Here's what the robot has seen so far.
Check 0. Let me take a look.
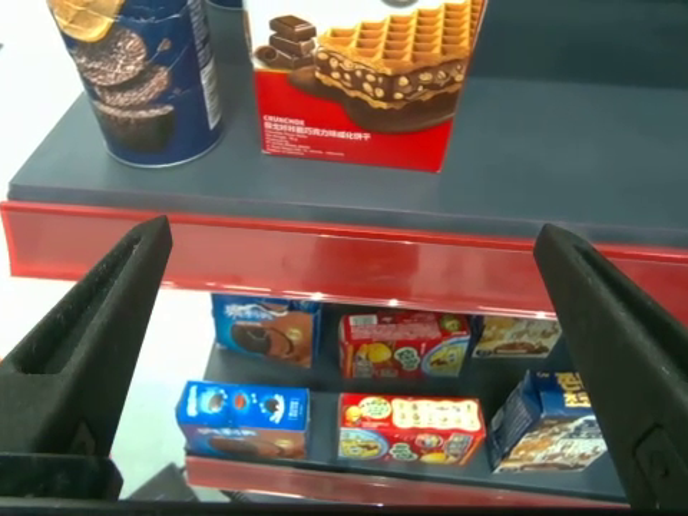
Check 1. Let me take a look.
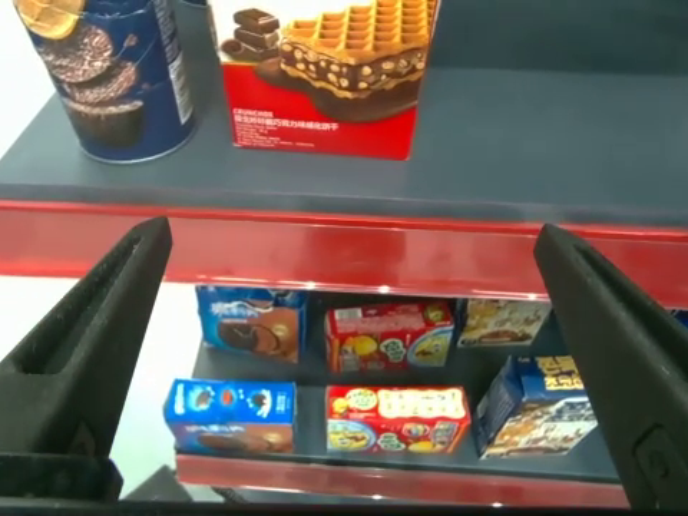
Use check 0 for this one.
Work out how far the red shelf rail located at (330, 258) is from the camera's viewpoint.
Approx. 222 mm
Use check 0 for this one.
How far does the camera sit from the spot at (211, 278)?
Approx. 229 mm
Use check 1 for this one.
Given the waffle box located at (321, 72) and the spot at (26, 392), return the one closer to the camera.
The spot at (26, 392)
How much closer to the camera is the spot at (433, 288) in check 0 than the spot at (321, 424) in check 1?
317 mm
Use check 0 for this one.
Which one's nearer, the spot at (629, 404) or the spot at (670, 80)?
The spot at (629, 404)
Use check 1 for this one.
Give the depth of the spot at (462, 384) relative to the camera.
Approx. 594 mm
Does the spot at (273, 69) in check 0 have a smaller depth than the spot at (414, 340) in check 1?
Yes
